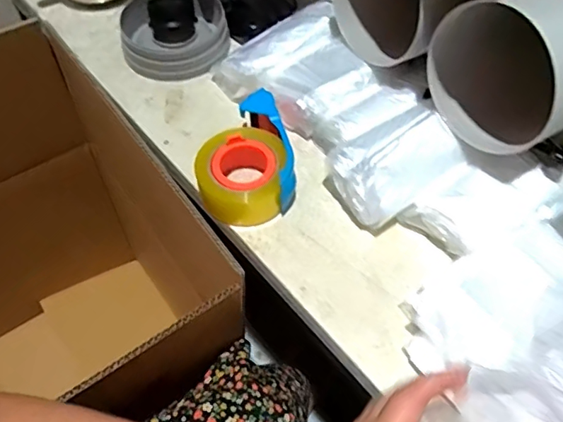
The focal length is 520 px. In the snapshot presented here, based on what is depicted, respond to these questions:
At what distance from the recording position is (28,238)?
3.279ft

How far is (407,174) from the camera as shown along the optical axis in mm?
579

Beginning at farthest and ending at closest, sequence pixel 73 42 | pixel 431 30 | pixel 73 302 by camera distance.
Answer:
pixel 73 302
pixel 73 42
pixel 431 30

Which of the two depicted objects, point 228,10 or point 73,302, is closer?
point 228,10

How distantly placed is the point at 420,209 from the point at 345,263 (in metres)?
0.101

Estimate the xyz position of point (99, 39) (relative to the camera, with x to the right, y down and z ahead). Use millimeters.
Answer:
(-271, -254, 775)

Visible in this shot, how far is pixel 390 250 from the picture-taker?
0.586 meters

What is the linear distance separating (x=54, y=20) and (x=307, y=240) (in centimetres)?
52.7

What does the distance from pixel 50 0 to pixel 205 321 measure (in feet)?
1.975

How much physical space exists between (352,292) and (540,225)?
0.696ft

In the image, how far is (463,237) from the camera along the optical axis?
0.554m

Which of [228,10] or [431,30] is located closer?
[431,30]

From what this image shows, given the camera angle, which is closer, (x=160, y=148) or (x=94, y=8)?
(x=160, y=148)

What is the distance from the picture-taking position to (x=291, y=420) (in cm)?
51.3

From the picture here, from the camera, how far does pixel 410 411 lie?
31.7 centimetres

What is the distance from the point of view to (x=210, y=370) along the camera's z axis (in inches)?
22.29

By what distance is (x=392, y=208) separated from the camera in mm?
575

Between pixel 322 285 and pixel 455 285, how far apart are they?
0.448 ft

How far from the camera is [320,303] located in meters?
0.550

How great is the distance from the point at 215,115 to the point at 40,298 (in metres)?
0.693

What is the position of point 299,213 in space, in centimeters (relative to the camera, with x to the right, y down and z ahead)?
(2.1, 0.3, 61.6)

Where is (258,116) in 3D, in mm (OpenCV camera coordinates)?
(-29, -115, 646)

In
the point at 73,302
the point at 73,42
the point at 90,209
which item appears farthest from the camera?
the point at 73,302
